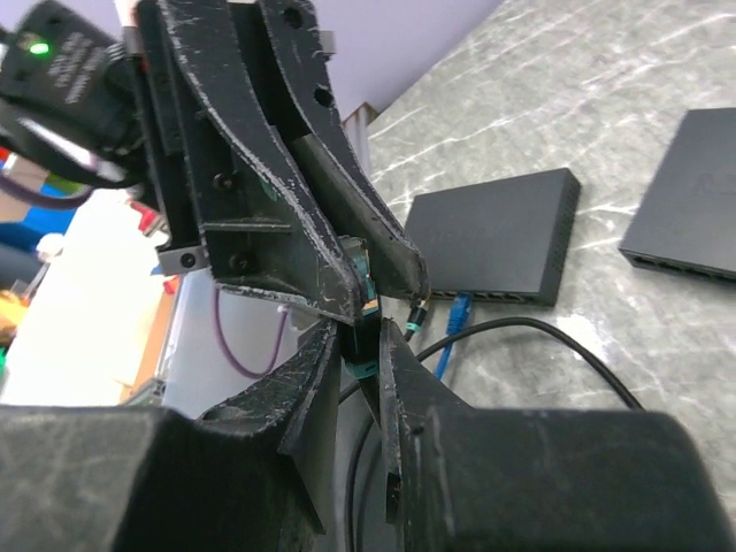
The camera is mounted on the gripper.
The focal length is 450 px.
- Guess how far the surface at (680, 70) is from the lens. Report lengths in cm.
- 32.2 cm.
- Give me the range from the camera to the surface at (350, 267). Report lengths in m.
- 0.120 m.
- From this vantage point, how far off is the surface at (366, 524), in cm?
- 34.6 cm.
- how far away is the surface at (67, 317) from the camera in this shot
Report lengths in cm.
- 204.6 cm.
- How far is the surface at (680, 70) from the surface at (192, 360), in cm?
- 72.6 cm.
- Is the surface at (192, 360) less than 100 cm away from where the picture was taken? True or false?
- True.
